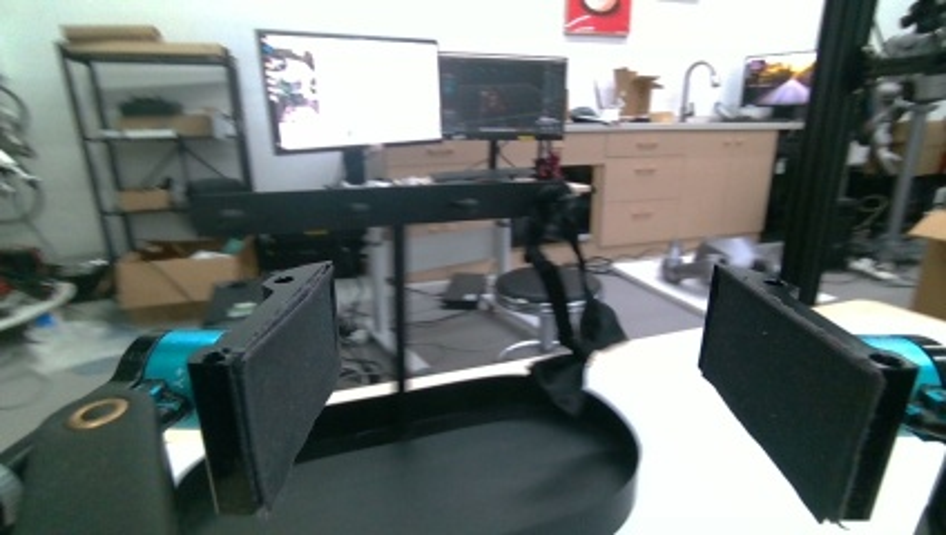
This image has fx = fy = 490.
The crossbar at (382, 201) length?
Answer: The actual length of the crossbar at (382, 201) is close to 8.3 inches.
check: width of the crossbar at (382, 201) < 2 inches?
Answer: yes
